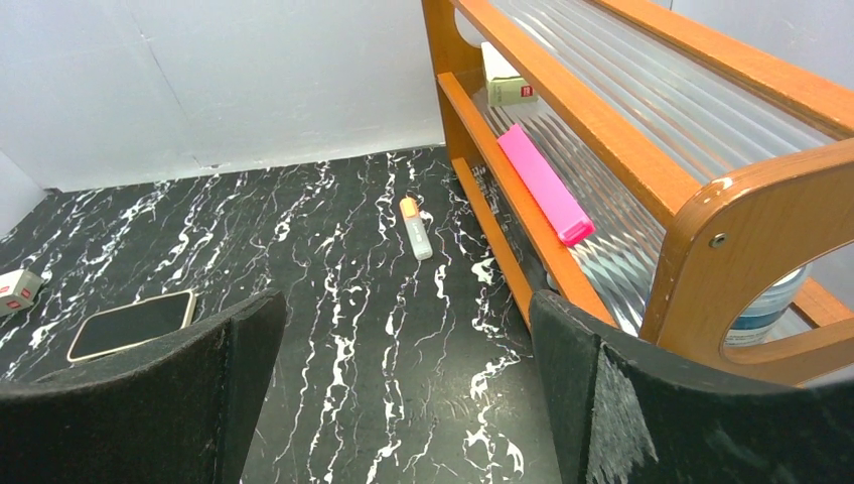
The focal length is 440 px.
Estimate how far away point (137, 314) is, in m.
0.578
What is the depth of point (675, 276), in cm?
14.9
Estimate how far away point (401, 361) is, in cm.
46.5
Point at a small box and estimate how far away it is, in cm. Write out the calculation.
Pixel: (22, 282)
Edges: (22, 269), (22, 308)
Span in the image = 308 - 269 = 39 px
Actual span ≈ 5.8 cm
Distance from the camera = focal length × actual span / span in the image = 440 × 5.8 / 39 = 65.4 cm
